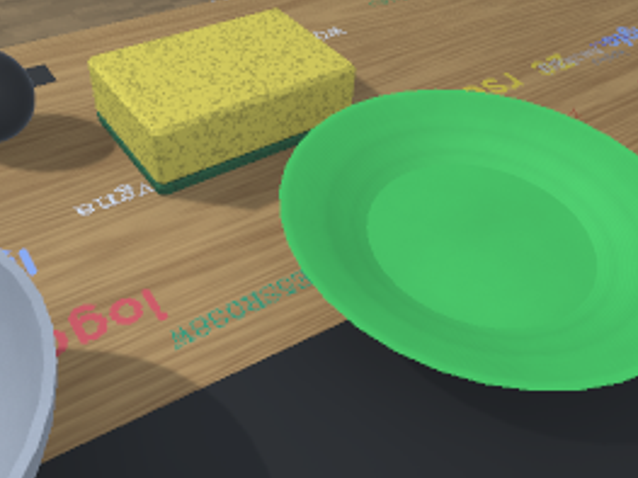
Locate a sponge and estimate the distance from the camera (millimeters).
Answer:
(217,95), 290 millimeters

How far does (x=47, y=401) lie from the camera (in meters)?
0.167

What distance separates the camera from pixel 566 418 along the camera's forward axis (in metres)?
0.231

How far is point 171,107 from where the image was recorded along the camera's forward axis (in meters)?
0.281

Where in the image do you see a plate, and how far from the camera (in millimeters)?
[496, 239], 285 millimeters

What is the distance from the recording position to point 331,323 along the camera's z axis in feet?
0.828

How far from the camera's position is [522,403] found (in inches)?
9.20

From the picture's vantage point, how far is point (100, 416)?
0.720 feet

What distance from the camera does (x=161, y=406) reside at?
0.733 feet

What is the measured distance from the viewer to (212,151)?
0.293 m
